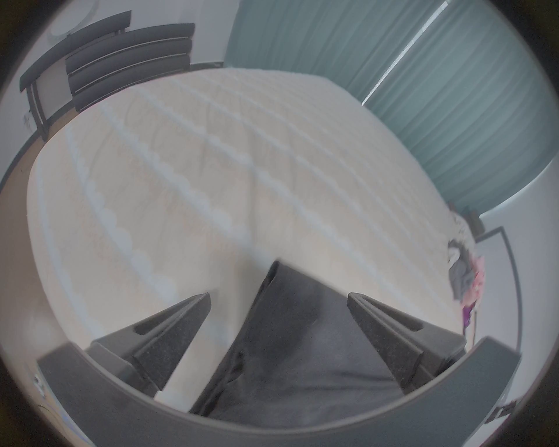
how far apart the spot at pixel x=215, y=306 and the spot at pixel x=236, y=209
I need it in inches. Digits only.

3.7

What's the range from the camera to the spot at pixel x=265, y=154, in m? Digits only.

0.200

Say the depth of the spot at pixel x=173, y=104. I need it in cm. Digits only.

17.9

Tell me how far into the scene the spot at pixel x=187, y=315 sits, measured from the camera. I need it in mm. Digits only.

65

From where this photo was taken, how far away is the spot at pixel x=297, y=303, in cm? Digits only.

13.3

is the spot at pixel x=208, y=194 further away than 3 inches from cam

Yep.

